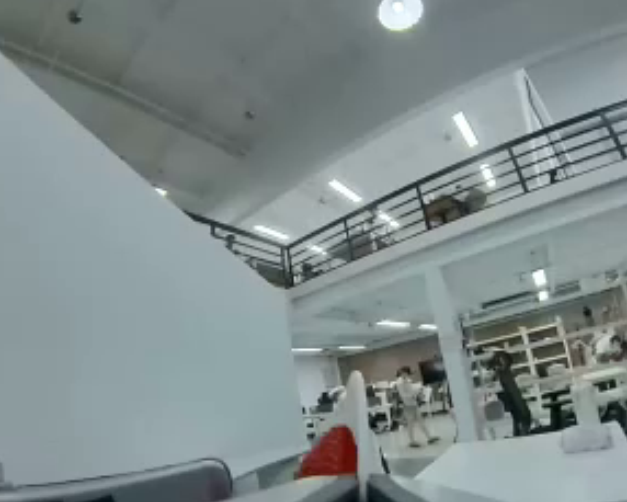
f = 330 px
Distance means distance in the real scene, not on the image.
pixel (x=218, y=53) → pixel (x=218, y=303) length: 14.3 ft
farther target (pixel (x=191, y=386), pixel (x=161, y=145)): Pixel (x=161, y=145)
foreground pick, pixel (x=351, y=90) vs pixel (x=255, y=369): Pixel (x=255, y=369)
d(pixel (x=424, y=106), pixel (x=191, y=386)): 15.4 ft
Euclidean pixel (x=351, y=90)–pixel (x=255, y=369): 15.1 ft
